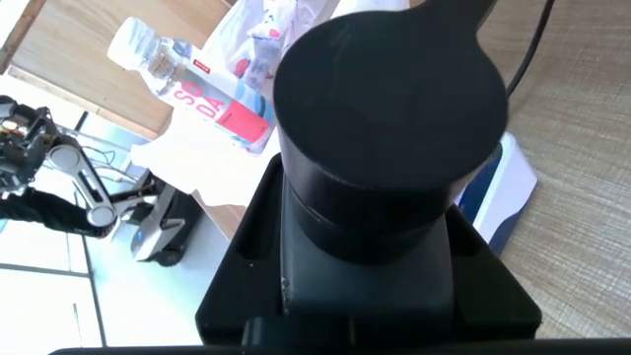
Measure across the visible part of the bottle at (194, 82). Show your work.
True size ≈ 4.7 cm
Endpoints: (180, 106), (207, 61)
Size in pixels = sqrt((207 - 180)^2 + (106 - 61)^2) = 52 px
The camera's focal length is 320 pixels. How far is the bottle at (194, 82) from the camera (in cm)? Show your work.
Depth = focal length * true size / size in pixels = 320 * 4.7 / 52 = 28.9 cm
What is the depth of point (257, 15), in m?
0.40
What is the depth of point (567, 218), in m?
0.19
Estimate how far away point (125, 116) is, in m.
0.63
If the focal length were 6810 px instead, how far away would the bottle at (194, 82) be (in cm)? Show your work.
Depth = focal length * true size / size in pixels = 6810 * 4.7 / 52 = 615.5 cm
